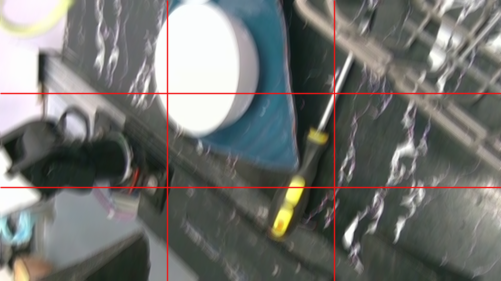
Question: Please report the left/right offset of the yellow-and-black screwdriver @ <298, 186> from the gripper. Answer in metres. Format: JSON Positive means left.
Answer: {"left_m": -0.035}

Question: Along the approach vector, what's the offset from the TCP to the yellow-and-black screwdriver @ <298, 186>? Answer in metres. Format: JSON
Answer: {"value_m": 0.122}

